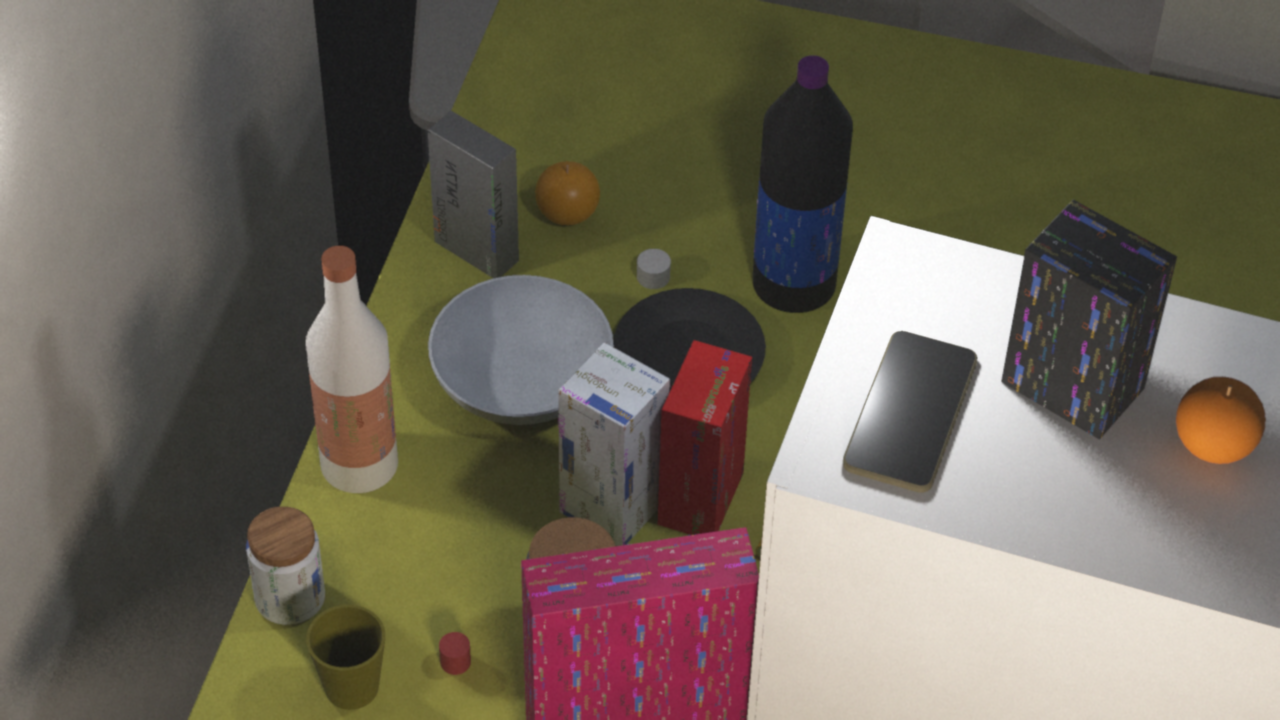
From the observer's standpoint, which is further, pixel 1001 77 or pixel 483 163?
pixel 1001 77

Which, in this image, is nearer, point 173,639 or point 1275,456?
point 1275,456

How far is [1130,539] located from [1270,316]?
2.658 feet

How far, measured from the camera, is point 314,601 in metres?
2.568

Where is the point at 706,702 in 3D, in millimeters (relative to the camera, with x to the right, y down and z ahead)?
(58, 300, 2408)

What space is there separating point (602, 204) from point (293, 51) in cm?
57.2

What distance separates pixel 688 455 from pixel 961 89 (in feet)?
2.297

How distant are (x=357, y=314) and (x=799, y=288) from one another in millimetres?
513

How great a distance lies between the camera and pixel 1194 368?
221.7cm

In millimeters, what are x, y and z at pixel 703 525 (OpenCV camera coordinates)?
(61, 159, 2636)

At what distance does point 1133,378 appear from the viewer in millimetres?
2157

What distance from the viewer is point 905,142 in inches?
118.06

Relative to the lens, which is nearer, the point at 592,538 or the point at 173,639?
the point at 592,538

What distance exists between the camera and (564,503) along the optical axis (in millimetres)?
2653

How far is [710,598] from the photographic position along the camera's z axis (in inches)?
89.96

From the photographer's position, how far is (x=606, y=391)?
2.524 m

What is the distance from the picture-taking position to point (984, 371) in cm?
221.2

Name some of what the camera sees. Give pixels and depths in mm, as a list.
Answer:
- bowl (514, 346): 2798 mm
- jar (285, 565): 2507 mm
